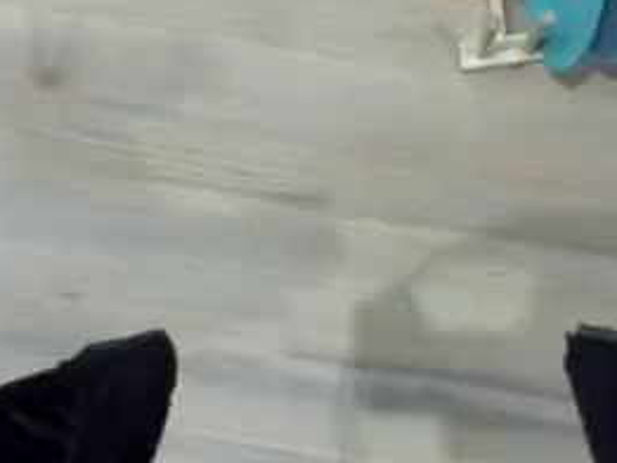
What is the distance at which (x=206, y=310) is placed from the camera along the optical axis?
52.1cm

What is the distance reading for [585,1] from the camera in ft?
1.355

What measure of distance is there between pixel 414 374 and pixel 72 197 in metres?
0.231

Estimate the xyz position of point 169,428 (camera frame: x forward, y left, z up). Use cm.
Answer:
(52.1, 8.4, -11.9)

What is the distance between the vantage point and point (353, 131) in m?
0.514

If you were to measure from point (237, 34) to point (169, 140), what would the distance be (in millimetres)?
75

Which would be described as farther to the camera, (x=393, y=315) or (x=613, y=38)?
(x=393, y=315)

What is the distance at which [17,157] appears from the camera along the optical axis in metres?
0.537

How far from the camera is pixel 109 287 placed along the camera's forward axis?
1.732 ft

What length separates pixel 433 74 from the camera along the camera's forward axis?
1.672ft

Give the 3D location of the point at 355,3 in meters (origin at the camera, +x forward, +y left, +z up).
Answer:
(0.516, -0.028, 0.133)

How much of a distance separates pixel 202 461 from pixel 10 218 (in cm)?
18.7

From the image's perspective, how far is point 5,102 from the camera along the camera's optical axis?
538mm

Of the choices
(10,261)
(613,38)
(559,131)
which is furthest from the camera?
(10,261)

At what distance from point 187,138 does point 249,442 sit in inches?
7.33

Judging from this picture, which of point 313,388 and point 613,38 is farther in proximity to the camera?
point 313,388

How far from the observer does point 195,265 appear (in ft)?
1.714

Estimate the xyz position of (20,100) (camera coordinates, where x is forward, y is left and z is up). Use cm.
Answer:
(53.7, 17.2, 7.8)

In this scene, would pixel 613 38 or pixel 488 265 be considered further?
pixel 488 265

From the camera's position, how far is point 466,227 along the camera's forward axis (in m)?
0.505

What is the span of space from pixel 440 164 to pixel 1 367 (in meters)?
0.293

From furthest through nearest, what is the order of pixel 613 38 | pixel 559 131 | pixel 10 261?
1. pixel 10 261
2. pixel 559 131
3. pixel 613 38

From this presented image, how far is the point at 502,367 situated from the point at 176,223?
8.34 inches
